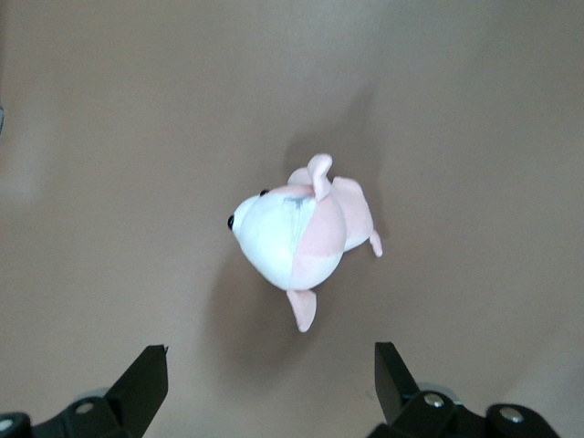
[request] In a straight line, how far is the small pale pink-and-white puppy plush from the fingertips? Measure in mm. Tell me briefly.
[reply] Roughly 155mm.
